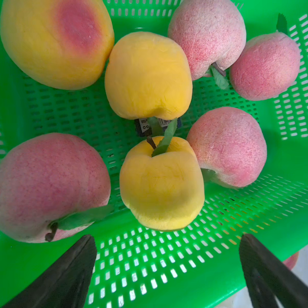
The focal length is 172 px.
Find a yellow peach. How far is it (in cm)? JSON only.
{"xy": [161, 183], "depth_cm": 11.4}
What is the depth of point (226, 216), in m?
0.169
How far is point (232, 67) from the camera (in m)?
0.209
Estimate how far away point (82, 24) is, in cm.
11.1
